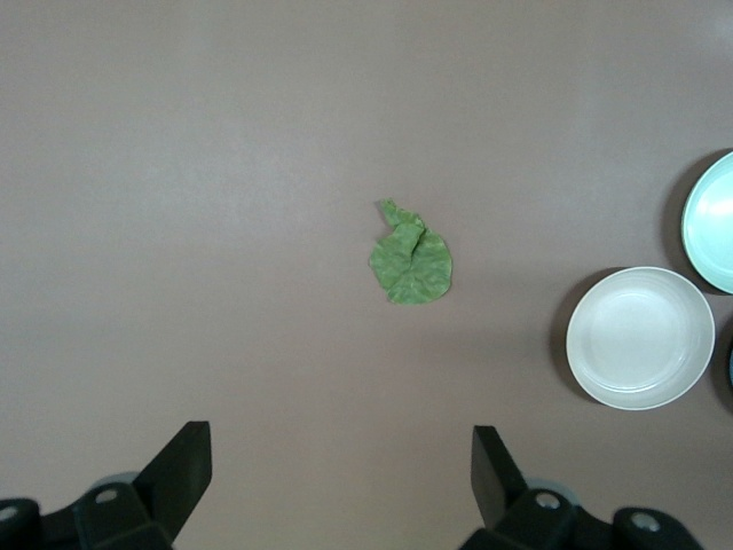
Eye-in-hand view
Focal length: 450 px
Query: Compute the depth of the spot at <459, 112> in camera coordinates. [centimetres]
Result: Around 58.4 centimetres.
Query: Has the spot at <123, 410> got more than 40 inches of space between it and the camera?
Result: No.
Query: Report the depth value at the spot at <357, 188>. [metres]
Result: Around 0.598 metres.
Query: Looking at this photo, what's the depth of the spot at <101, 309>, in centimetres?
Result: Around 62.3 centimetres.
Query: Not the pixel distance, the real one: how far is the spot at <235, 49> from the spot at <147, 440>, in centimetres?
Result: Around 56.2 centimetres.
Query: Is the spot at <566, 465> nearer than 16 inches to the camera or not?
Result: No.
